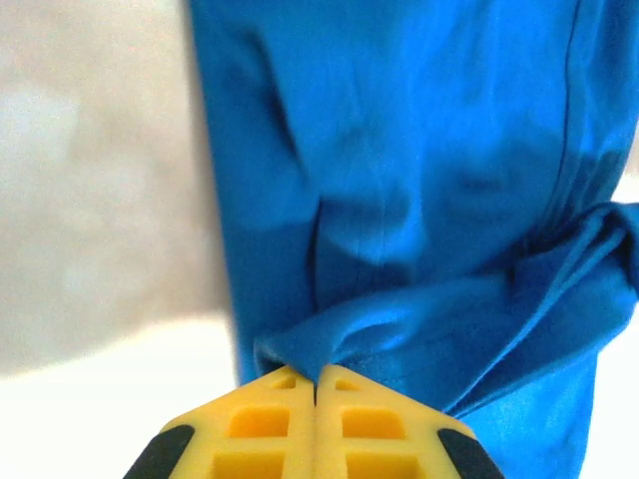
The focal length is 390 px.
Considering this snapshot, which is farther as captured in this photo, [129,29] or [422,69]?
[422,69]

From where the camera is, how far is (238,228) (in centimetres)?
10.1

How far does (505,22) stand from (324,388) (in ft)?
0.475

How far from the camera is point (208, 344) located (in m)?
0.108

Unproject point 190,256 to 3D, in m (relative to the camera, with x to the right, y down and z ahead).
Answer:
(-0.032, 0.004, 0.101)

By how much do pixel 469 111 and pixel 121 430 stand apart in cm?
14.4

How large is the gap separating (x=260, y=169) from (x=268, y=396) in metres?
0.054

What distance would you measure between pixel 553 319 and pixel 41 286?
0.572 ft

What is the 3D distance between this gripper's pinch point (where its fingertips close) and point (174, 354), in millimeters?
39

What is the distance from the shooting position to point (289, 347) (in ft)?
0.298

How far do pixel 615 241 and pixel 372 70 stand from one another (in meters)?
0.140

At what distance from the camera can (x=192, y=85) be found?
9.4 cm

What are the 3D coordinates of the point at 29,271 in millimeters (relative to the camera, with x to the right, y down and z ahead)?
(-60, 6, 82)

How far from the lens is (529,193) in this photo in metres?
0.156

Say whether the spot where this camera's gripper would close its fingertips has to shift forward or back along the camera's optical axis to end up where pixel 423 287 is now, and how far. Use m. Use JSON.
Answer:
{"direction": "forward", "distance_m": 0.033}

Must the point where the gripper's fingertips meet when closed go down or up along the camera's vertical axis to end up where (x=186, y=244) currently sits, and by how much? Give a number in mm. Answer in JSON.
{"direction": "up", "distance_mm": 34}

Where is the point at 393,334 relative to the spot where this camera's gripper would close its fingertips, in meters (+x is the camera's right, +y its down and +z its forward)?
(0.024, -0.006, 0.027)

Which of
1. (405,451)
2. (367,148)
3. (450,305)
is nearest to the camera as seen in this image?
(405,451)

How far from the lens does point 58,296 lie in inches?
3.36

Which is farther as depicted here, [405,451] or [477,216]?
[477,216]

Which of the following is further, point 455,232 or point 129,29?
point 455,232

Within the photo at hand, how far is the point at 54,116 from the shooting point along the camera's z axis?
0.079 meters

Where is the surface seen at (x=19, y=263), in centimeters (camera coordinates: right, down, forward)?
(-6.1, 0.4, 8.0)

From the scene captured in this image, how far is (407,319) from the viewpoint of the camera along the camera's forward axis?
122 mm

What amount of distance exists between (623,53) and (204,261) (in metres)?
0.215

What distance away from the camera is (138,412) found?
101 millimetres

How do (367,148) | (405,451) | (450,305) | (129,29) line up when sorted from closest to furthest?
(405,451)
(129,29)
(367,148)
(450,305)
